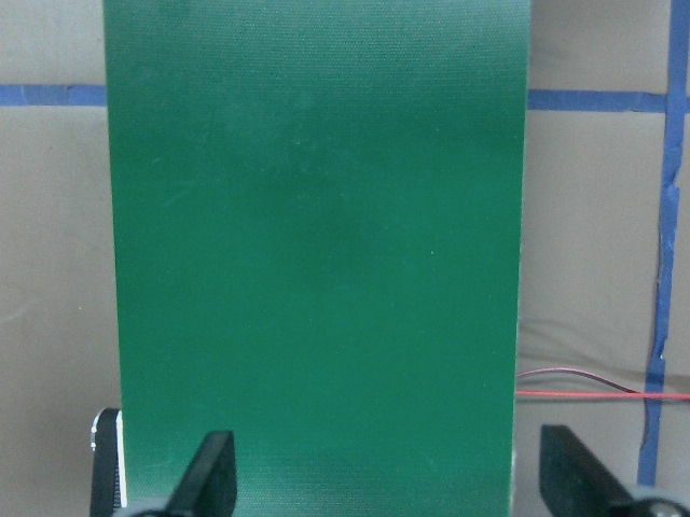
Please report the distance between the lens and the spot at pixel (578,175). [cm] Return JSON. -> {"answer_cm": 25.2}
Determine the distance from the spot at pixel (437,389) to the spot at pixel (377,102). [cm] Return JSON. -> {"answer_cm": 10.8}
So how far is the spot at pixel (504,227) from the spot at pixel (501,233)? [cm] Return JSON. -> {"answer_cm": 0.2}
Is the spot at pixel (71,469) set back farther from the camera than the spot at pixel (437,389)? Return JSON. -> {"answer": true}
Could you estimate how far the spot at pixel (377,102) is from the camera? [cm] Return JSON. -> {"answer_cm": 17.8}
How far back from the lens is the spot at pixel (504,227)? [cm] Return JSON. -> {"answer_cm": 18.1}
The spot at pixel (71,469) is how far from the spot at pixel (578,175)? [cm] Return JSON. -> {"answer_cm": 30.6}
